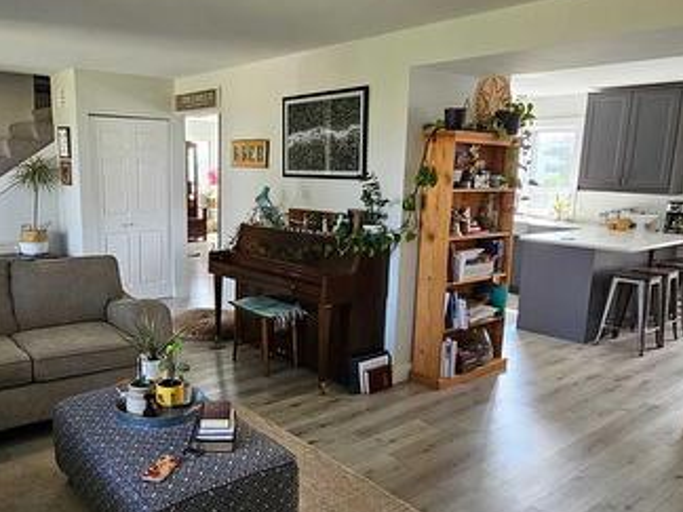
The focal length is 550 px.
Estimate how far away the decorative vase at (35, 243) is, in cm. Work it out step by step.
Opposite edges: (33, 226), (33, 256)
Actual size ≈ 29.8 cm
Size in the image = 256 - 226 = 30 px
Distance = focal length × actual size / size in the image = 550 × 29.8 / 30 = 546.3 cm
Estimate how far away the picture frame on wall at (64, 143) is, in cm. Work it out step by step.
Opposite edges: (63, 125), (63, 159)
Actual size ≈ 33.2 cm
Size in the image = 159 - 125 = 34 px
Distance = focal length × actual size / size in the image = 550 × 33.2 / 34 = 537.1 cm
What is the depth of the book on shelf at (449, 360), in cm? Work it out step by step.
Opposite edges: (450, 337), (447, 378)
Actual size ≈ 27.7 cm
Size in the image = √((450 - 447)² + (378 - 337)²) = 41 px
Distance = focal length × actual size / size in the image = 550 × 27.7 / 41 = 371.6 cm
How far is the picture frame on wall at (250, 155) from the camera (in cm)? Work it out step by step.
Opposite edges: (231, 153), (269, 153)
Actual size ≈ 33.7 cm
Size in the image = 269 - 231 = 38 px
Distance = focal length × actual size / size in the image = 550 × 33.7 / 38 = 487.8 cm
